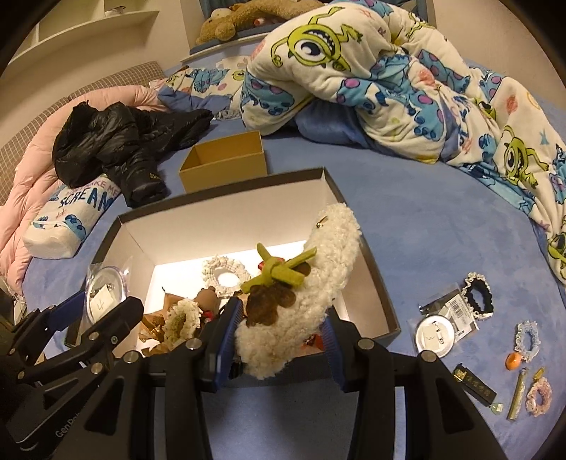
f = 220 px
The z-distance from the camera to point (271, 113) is 57 cm.
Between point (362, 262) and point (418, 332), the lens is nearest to point (362, 262).
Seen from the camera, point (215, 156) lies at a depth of 58 cm.
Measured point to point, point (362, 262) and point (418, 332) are 13 cm apart.
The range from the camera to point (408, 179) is 41 cm.
